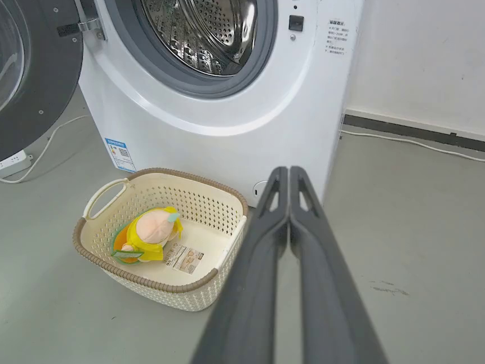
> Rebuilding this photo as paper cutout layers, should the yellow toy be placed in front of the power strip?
yes
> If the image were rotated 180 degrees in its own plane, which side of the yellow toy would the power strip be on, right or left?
right
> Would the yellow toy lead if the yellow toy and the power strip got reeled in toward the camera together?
yes
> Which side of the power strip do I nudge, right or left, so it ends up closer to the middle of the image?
left
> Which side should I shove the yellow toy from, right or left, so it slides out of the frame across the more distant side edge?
left
